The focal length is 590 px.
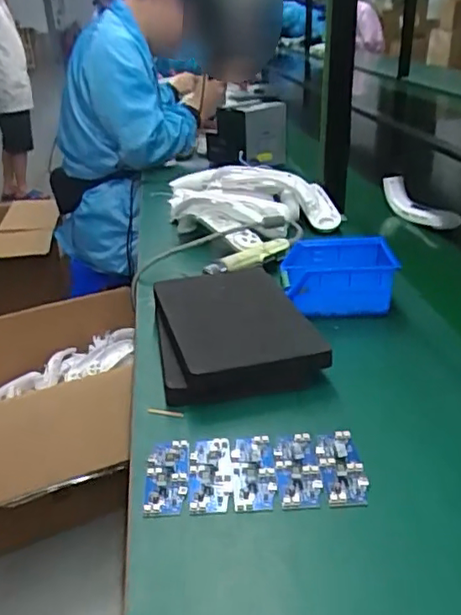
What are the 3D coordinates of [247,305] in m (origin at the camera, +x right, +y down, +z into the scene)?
(0.019, -0.002, 0.700)

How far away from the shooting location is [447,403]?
1.870ft

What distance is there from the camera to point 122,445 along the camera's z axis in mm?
1225

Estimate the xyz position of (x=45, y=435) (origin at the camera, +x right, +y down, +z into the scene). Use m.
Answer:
(-0.395, 0.274, 1.228)

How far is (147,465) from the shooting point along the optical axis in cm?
52.2

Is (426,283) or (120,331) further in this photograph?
(120,331)

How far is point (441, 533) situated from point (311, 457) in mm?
130

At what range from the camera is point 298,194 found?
3.567 feet

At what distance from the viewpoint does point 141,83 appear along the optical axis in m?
1.544

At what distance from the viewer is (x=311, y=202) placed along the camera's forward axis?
3.617 feet

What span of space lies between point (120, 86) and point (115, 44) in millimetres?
93

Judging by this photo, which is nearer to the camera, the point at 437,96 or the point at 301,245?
the point at 301,245

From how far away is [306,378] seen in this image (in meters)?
0.626

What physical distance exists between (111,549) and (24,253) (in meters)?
1.087

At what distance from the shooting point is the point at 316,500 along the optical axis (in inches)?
19.08

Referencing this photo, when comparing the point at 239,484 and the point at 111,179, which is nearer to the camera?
the point at 239,484

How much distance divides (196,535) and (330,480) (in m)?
0.125

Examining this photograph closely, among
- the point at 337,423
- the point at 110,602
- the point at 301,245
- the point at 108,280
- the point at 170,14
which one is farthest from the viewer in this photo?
the point at 108,280

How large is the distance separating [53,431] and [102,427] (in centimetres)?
10.6

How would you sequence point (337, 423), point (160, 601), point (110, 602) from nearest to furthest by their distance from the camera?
point (160, 601) < point (337, 423) < point (110, 602)

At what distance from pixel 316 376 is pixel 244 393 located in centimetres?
7.8

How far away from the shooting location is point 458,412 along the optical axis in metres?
0.554

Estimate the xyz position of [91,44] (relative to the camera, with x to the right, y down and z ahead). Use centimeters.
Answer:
(-35.2, -66.2, 153.8)
